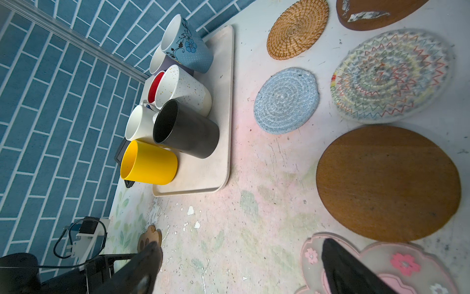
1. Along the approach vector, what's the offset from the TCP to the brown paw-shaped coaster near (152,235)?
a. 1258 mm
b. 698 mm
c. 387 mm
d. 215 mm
d
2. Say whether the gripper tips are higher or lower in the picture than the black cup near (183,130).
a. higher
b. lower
b
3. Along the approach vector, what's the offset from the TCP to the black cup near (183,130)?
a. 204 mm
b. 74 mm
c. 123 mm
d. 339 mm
a
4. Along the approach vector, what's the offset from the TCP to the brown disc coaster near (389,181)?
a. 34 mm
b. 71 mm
b
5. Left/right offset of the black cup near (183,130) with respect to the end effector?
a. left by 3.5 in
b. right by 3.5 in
a
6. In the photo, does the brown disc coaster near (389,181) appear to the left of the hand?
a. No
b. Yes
a
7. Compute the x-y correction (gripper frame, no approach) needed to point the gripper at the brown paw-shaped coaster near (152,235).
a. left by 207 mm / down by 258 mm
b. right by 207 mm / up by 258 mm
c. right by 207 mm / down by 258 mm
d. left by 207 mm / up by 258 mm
a
